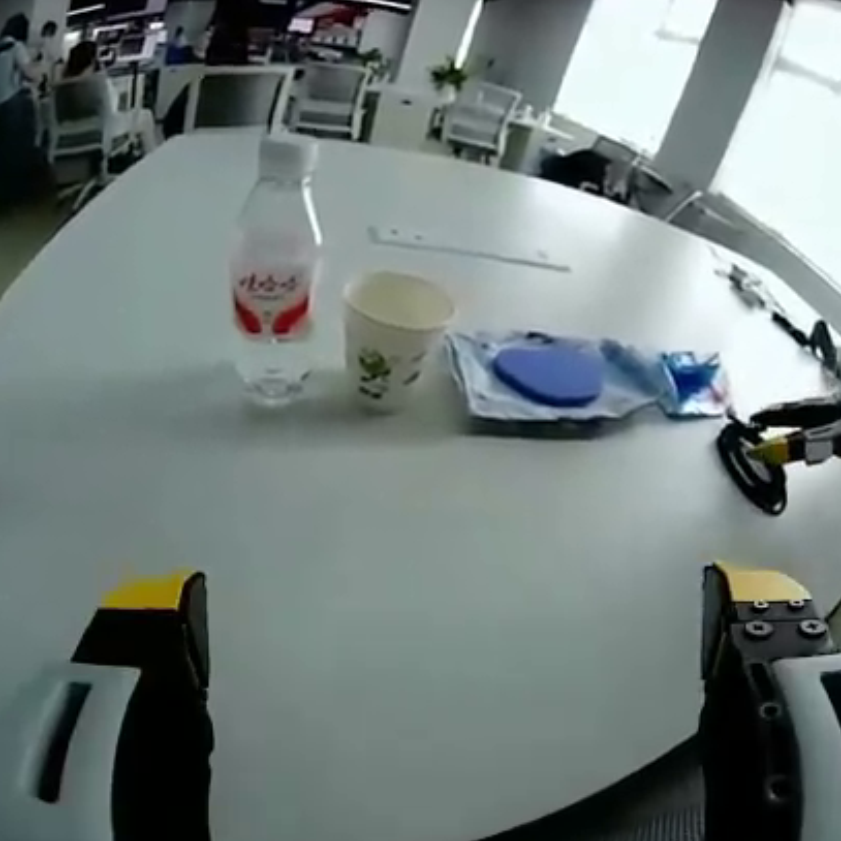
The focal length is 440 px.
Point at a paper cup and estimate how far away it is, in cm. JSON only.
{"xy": [395, 337], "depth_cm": 26.4}
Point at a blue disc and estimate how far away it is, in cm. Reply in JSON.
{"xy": [546, 372], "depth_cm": 38.1}
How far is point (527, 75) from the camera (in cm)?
404.9
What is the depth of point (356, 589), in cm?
21.2
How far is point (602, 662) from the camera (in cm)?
20.8
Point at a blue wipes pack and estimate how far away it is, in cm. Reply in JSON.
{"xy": [676, 377], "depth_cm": 42.4}
